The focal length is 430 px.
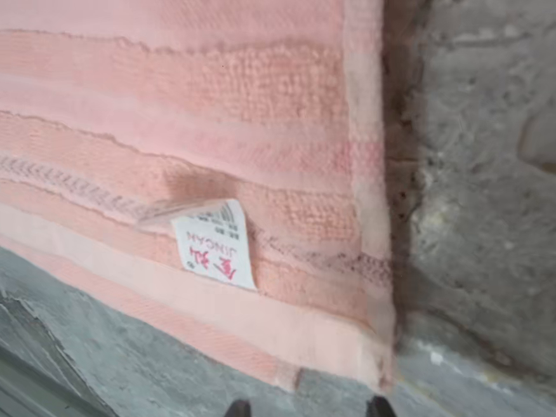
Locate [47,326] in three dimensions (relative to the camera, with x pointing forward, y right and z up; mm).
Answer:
(243, -123, -58)

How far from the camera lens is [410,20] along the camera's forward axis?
0.080m

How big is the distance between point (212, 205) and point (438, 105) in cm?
6.4

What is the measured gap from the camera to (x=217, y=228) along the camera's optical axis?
0.123 metres

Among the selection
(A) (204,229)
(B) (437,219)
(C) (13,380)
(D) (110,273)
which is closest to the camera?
(B) (437,219)

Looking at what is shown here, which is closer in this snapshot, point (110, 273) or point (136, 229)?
point (136, 229)

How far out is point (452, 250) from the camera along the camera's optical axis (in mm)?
95

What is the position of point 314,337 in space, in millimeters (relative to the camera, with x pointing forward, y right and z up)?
(124, 11, -34)

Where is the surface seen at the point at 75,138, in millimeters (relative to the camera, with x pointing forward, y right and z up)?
(137, -63, 21)

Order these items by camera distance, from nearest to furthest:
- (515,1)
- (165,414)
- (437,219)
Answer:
(515,1)
(437,219)
(165,414)

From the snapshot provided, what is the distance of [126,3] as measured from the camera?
0.095 m

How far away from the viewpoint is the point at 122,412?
9.11 inches

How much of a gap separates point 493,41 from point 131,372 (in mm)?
198

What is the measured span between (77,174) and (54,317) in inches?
4.60

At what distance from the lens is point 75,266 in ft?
0.608

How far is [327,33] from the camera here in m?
0.084

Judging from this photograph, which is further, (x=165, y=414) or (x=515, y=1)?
(x=165, y=414)

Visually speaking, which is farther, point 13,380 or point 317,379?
point 13,380

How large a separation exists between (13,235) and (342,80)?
177mm

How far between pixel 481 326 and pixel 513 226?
26mm

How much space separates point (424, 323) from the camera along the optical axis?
107 mm

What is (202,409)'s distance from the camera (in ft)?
0.605
